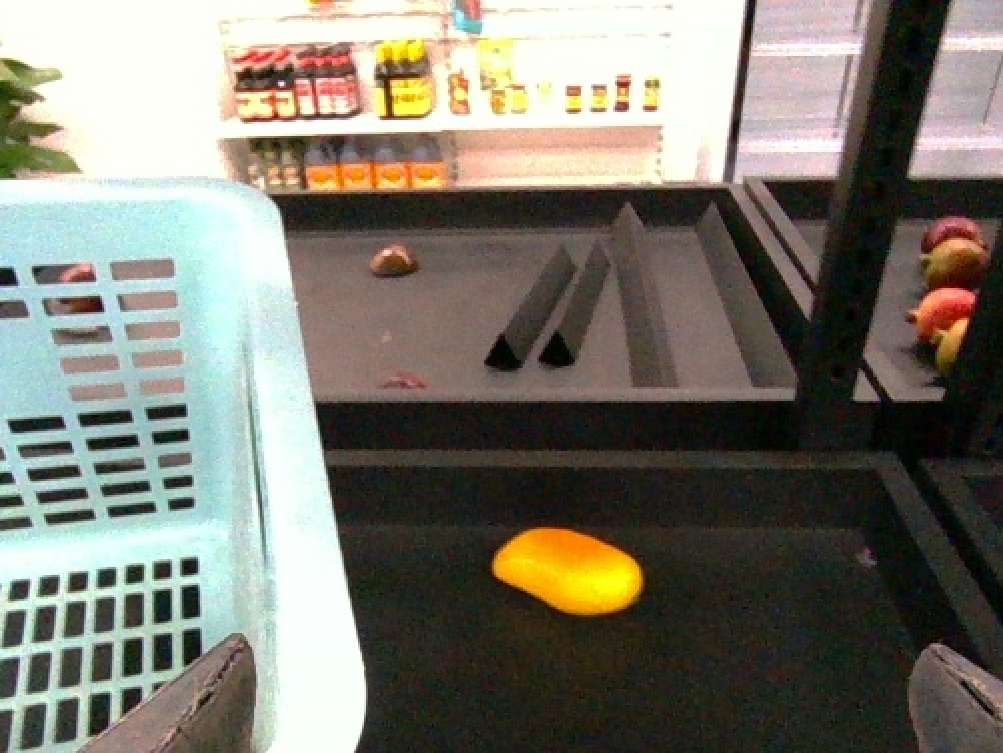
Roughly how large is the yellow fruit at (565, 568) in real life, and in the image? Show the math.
Physical span ≈ 11.0 cm
Edge pixels: (511, 541), (633, 602)
Span in pixels = √((633 - 511)² + (602 - 541)²) = 136 px
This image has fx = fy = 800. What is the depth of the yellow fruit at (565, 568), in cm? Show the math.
Depth = focal length · physical span / span in pixels = 800 · 11.0 / 136 = 64.7 cm
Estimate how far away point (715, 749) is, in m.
0.551
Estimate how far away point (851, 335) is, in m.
0.698
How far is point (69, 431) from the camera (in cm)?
38.2
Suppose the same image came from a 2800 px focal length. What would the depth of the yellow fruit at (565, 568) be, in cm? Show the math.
Depth = focal length · physical span / span in pixels = 2800 · 11.0 / 136 = 226.5 cm
